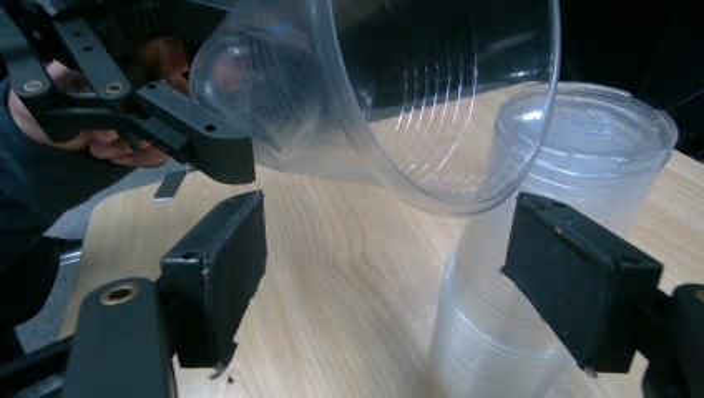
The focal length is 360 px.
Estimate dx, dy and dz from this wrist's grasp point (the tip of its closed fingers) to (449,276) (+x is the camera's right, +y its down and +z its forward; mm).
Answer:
(41, 30, 69)

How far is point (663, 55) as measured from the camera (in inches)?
43.46

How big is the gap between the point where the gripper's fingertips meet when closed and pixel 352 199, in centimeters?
24.7

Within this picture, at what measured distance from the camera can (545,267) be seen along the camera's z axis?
0.081 meters

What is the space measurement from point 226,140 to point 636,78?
4.949 ft

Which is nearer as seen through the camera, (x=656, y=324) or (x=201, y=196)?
(x=656, y=324)

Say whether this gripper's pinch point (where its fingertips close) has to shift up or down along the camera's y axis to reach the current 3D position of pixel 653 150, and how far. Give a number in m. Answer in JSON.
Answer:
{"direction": "up", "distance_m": 0.022}

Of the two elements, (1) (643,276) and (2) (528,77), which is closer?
(1) (643,276)

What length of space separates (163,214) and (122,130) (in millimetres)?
275

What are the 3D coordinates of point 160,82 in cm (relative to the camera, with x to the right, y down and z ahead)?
(-6.1, -3.8, 11.4)

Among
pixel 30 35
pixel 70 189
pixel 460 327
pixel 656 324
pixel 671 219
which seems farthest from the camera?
pixel 671 219

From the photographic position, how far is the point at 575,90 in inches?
4.86

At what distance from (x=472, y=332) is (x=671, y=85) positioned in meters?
1.394

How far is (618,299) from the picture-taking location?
63mm

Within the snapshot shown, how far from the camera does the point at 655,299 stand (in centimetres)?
6.3

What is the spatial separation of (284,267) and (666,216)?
0.333 metres

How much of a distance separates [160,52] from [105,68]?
0.211 feet

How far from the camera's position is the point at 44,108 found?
109mm

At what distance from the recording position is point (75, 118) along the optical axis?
114 mm

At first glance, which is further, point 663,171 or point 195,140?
point 663,171

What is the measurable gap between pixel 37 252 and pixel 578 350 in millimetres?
385

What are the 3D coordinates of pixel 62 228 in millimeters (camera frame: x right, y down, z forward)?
(-956, 93, 1185)

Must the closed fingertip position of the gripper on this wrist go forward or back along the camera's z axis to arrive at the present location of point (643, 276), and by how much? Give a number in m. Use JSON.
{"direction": "back", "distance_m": 0.051}

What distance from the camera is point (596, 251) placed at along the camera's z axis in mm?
67

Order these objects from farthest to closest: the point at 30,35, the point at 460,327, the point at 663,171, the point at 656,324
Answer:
the point at 663,171, the point at 460,327, the point at 30,35, the point at 656,324

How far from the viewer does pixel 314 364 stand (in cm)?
24.2

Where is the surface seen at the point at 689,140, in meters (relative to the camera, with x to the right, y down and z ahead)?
(1.107, -0.196, 1.168)
